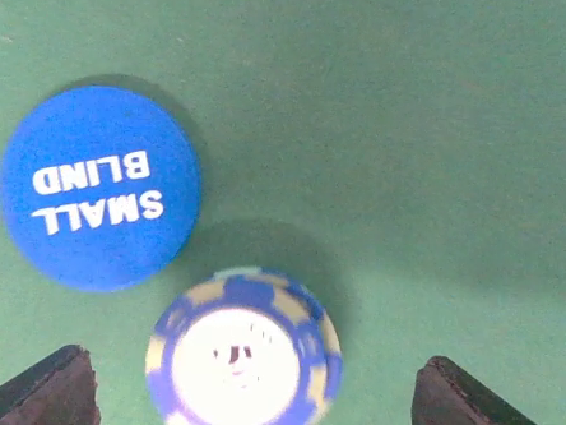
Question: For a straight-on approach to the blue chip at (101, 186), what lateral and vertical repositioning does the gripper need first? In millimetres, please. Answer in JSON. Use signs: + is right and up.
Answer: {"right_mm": -37, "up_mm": 24}

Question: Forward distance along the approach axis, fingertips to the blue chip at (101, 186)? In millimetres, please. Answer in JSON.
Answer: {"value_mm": 35}

